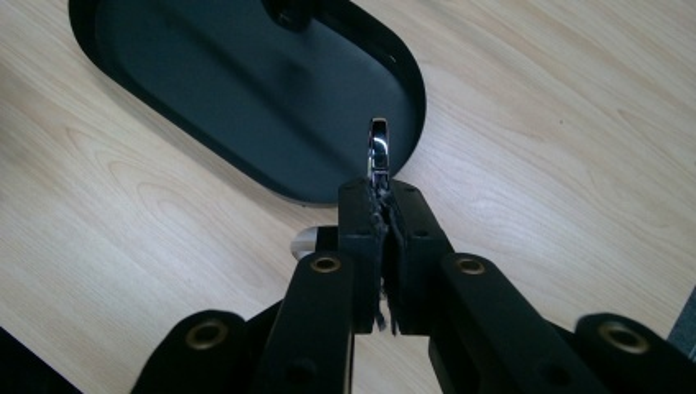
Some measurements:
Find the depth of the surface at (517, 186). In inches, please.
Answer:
11.4 in
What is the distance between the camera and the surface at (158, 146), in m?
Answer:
0.284 m
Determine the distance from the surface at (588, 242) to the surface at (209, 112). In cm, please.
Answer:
32.3 cm
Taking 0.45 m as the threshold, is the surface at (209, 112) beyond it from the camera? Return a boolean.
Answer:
false
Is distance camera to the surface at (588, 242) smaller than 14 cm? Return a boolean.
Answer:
false
